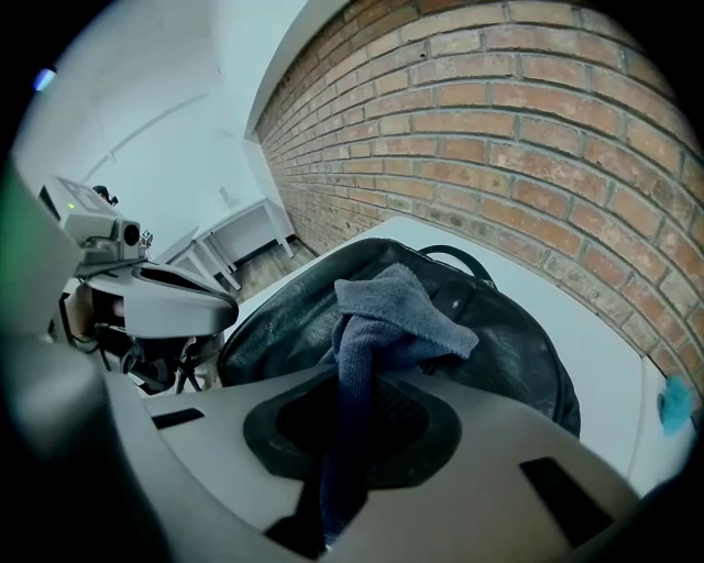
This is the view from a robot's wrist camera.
Which is the more distant of the cloth at (386, 313) and the point at (468, 271)?
The point at (468, 271)

For this image, determine the depth of the point at (415, 176).
15.7 inches

Estimate the camera's range to the point at (481, 362).
3.9 inches

